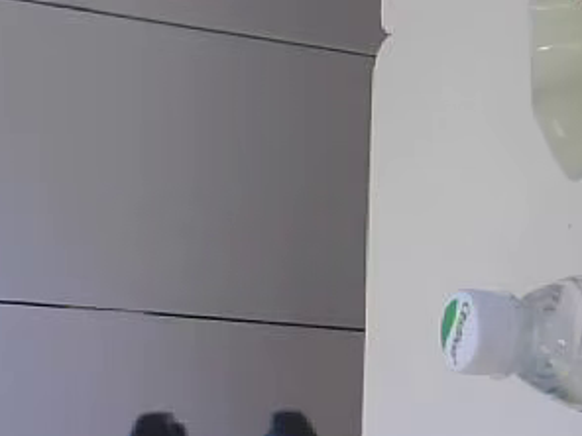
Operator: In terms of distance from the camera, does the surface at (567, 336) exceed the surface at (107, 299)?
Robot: no
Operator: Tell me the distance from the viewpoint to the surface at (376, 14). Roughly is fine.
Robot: 1.6 m
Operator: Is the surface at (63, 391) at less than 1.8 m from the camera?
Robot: yes
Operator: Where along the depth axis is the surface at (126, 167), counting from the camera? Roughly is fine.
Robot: 1.4 m
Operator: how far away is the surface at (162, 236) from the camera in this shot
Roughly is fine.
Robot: 1.5 m
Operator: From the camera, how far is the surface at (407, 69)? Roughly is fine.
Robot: 0.9 m
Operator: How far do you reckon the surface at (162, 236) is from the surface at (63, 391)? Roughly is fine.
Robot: 0.3 m
